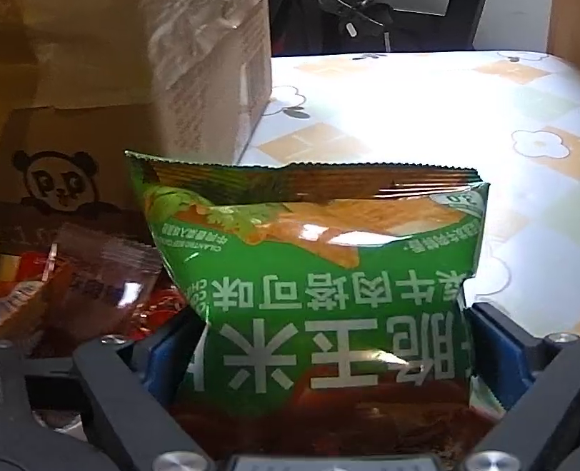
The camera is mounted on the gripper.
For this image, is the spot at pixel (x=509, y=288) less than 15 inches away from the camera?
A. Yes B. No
A.
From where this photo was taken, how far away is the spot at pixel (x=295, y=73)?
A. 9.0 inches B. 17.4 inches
B.
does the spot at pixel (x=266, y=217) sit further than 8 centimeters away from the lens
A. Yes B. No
A.
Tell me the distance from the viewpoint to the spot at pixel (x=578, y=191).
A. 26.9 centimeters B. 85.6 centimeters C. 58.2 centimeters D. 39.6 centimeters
A.
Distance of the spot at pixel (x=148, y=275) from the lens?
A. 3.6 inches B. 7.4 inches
B.
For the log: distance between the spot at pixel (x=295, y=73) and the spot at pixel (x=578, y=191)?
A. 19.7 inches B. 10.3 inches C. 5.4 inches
B.
